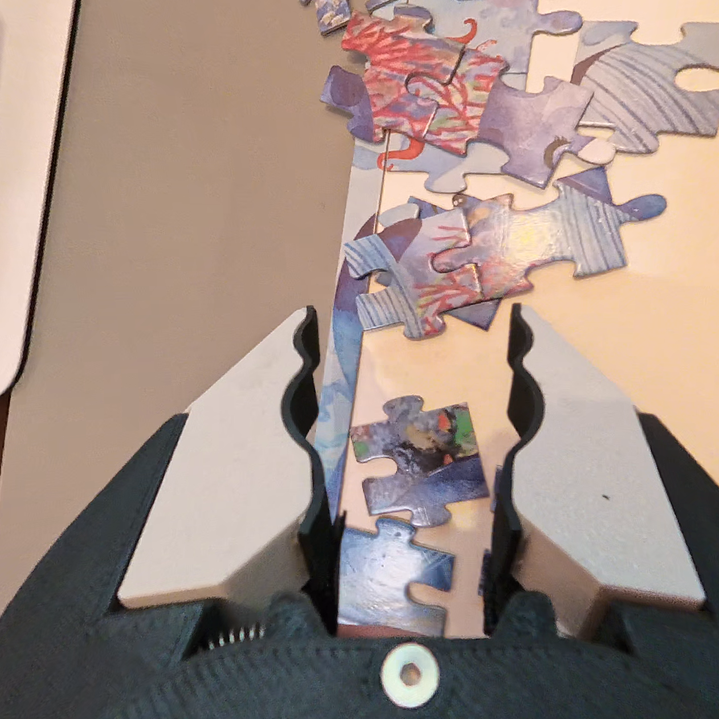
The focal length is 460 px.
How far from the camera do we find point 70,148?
23.2 cm

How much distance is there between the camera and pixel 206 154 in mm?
203

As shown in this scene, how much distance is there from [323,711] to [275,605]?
1.6 cm

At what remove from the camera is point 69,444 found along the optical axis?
233 millimetres

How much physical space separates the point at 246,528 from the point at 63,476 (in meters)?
0.204

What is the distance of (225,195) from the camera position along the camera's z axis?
7.86 inches

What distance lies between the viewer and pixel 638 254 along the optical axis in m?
0.139

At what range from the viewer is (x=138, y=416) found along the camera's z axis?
0.218 meters

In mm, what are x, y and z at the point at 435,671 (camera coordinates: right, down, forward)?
(9, 34, 50)

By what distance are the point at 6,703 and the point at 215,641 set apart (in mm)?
21

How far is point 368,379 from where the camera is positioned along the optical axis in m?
0.175

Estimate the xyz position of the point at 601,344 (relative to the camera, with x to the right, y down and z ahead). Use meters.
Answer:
(0.081, -0.005, 0.143)

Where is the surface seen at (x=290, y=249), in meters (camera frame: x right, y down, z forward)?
(-0.026, -0.044, 0.188)

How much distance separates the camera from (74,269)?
23.1 centimetres

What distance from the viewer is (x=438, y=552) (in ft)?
0.542
